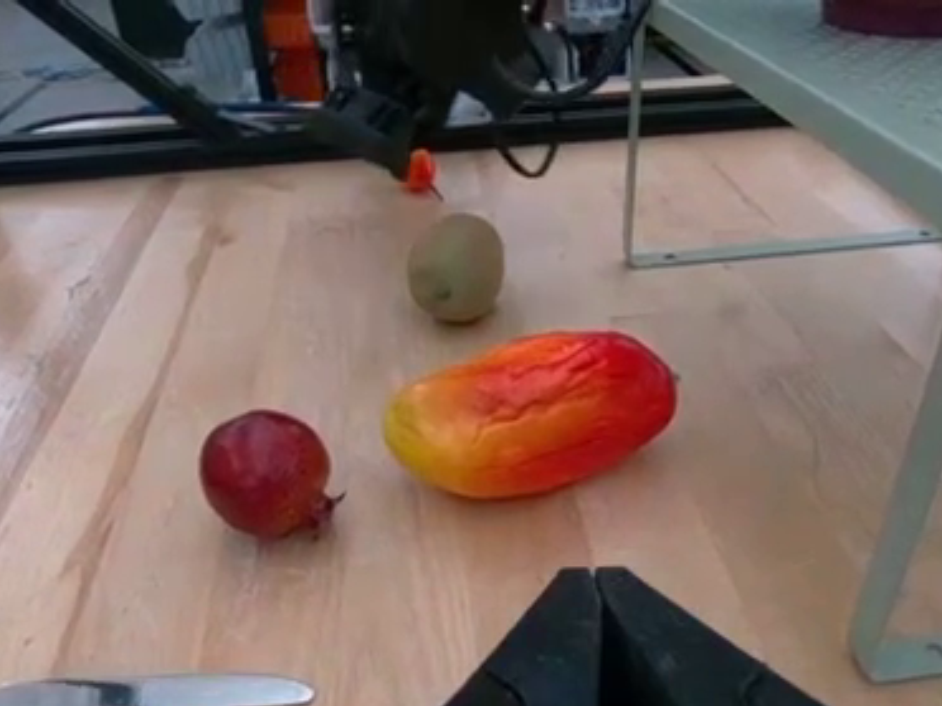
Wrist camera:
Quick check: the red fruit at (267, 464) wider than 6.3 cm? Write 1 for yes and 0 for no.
0

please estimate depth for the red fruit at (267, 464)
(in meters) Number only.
0.303

